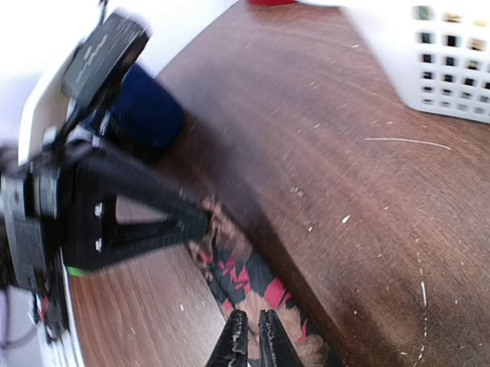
- in gripper-cam coordinates, is the white lattice basket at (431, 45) an up move or a down move?
- up
- Camera view: the white lattice basket left or right of the gripper?
- right
- How far forward along the gripper's axis does the white lattice basket sit relative to the gripper's fingertips, in m? No need to be exact.
- about 0.03 metres
